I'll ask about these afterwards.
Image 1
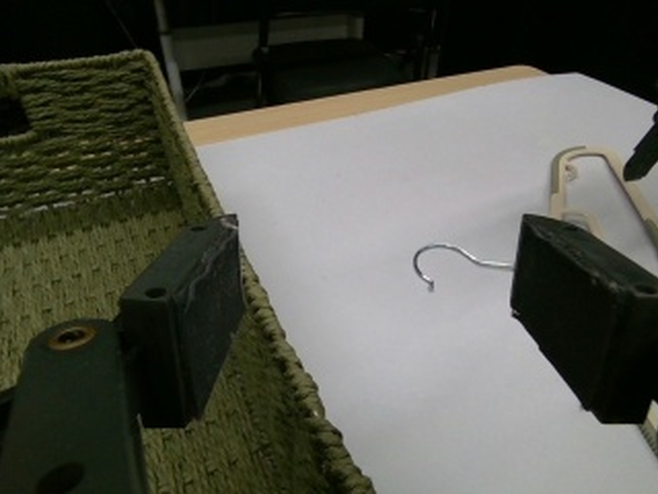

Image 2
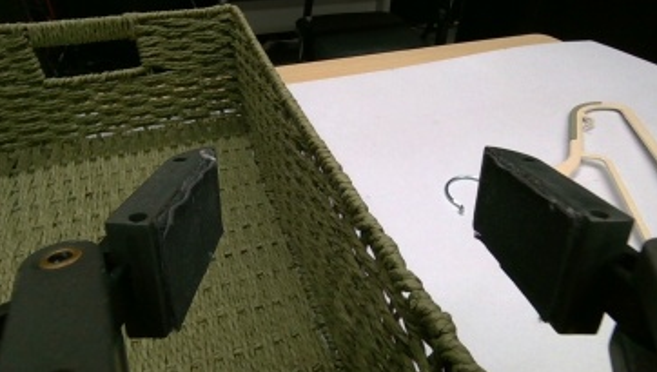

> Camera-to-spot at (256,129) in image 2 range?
13.1 inches
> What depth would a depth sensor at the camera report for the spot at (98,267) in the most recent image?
2.6 inches
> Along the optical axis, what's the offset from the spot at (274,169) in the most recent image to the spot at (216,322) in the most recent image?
-1.9 inches
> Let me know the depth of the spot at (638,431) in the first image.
9.5 inches
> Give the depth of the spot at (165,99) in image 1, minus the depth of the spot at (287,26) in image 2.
-57.3 inches
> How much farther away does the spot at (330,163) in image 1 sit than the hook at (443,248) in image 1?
3.7 inches
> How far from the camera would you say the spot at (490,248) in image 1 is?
14.1 inches
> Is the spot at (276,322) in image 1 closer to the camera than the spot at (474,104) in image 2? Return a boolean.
true
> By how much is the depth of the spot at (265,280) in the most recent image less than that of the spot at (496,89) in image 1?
13.7 inches
